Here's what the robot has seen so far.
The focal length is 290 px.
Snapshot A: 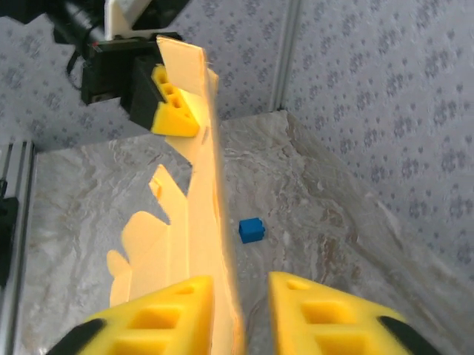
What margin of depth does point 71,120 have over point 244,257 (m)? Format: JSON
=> {"value_m": 0.222}
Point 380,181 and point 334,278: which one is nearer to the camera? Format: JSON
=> {"value": "point 334,278"}
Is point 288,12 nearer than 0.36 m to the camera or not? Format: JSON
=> {"value": false}
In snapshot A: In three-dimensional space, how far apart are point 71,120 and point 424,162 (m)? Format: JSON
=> {"value_m": 0.829}
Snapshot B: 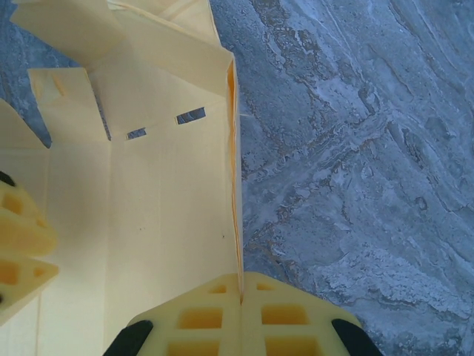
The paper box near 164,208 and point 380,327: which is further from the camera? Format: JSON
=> {"value": "point 380,327"}
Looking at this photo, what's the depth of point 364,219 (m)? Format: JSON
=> {"value_m": 0.241}
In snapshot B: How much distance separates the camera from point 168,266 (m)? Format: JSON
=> {"value_m": 0.137}
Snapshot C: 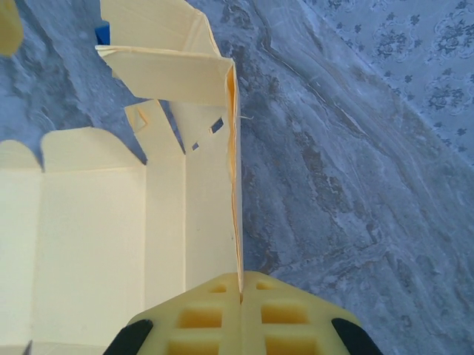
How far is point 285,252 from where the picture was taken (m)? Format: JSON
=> {"value_m": 0.324}
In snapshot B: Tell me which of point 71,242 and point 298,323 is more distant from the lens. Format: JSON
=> {"value": "point 71,242"}
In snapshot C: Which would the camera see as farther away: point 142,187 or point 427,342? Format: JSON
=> {"value": "point 427,342"}
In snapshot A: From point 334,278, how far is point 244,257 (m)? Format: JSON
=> {"value_m": 0.162}
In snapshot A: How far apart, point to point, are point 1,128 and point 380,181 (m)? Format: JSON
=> {"value_m": 0.913}
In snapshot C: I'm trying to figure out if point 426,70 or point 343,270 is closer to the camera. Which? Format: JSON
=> {"value": "point 343,270"}
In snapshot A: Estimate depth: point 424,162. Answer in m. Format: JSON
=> {"value_m": 0.561}
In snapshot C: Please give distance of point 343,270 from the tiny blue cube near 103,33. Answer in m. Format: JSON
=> {"value_m": 0.393}
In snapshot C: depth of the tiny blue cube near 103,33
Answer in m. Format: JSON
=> {"value_m": 0.333}
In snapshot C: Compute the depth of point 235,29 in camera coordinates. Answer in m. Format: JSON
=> {"value_m": 0.422}
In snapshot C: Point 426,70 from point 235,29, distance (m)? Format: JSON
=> {"value_m": 0.294}
